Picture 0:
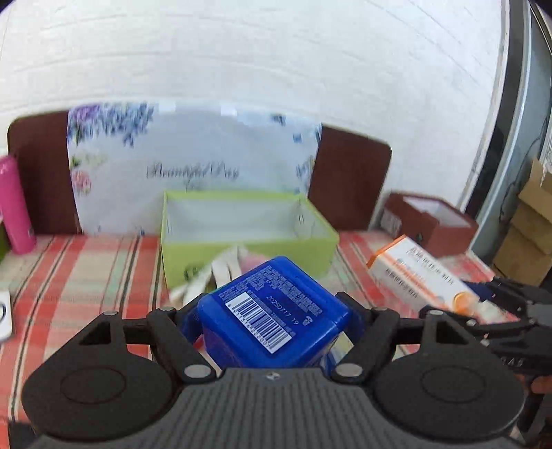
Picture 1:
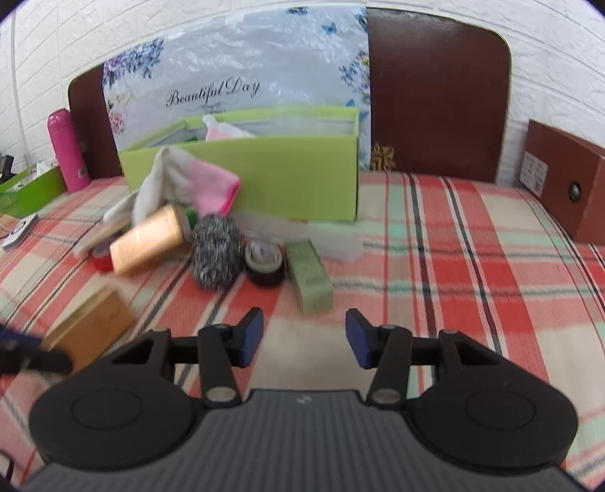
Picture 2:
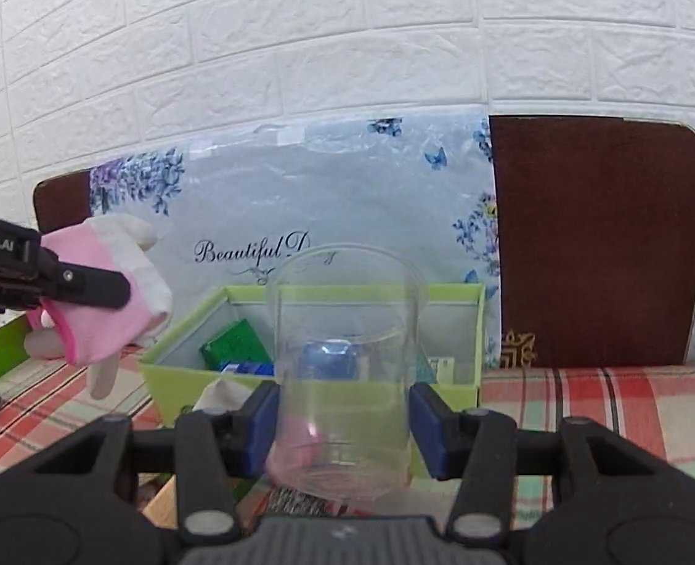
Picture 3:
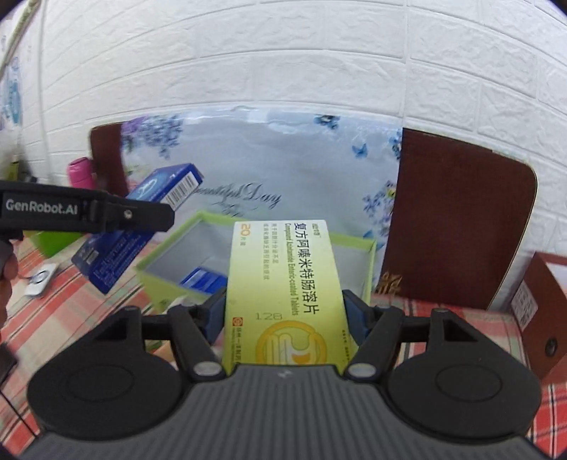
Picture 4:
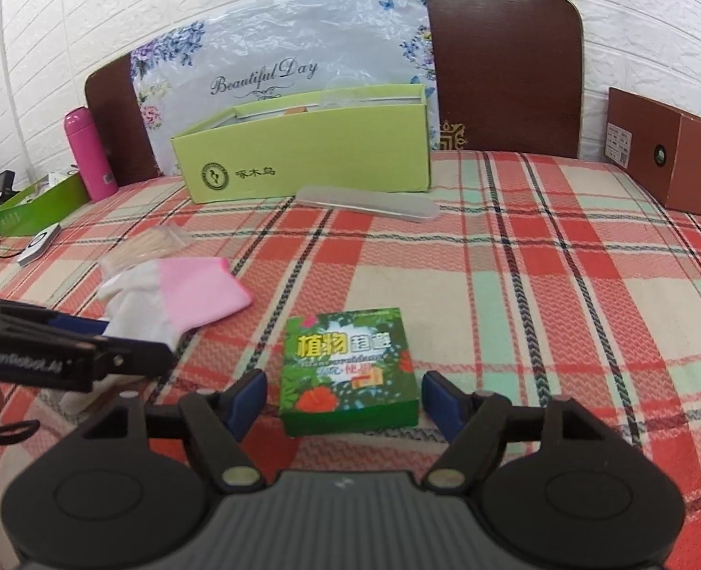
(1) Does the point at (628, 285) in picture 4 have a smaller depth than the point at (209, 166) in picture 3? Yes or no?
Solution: Yes
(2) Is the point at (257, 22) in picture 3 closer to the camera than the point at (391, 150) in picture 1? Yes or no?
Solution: Yes
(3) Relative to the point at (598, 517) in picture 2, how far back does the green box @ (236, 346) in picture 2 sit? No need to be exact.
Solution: 16 in
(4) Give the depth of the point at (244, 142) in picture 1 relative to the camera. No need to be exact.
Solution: 9 in
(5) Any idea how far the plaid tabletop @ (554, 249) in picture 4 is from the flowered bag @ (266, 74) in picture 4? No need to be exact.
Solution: 17 in
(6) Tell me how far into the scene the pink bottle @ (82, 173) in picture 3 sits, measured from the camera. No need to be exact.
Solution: 17 in
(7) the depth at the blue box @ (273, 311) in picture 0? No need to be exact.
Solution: 4 in
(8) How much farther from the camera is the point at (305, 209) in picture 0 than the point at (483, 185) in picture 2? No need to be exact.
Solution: 5 in
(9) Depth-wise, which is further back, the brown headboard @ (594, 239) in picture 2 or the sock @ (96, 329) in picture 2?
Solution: The brown headboard
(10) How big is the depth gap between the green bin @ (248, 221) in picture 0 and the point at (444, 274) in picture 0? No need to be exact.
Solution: 12 in
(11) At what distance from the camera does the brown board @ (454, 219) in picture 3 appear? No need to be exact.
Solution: 12 in
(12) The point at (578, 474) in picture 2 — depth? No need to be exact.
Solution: 3 in
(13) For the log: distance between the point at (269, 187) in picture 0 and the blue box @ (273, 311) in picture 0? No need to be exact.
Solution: 17 in
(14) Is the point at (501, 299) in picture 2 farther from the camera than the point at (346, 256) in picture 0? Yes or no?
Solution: No
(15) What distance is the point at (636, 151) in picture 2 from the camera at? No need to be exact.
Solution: 13 in
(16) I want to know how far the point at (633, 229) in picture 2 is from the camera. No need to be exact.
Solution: 14 in
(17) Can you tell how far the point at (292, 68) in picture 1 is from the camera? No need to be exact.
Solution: 13 in
